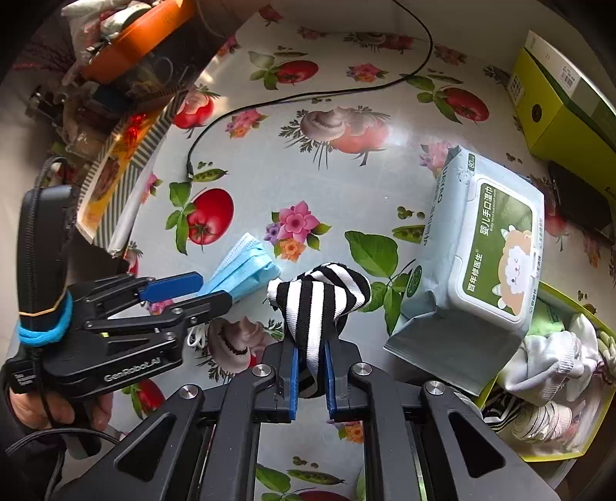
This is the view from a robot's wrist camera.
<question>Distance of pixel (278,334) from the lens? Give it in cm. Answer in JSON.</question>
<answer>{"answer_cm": 20.3}</answer>
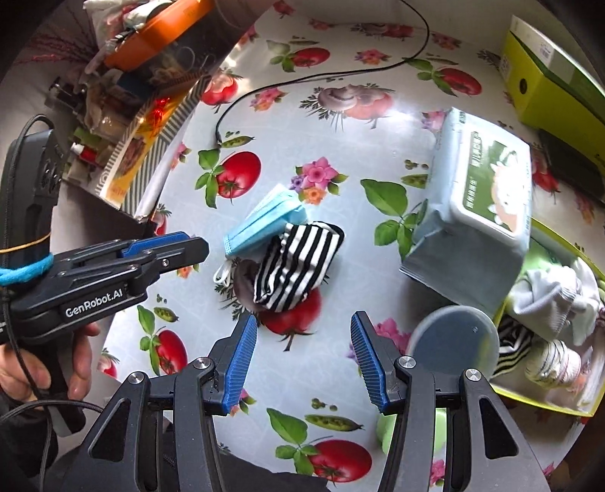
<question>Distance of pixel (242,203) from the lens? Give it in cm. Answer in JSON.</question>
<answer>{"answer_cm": 26.2}</answer>
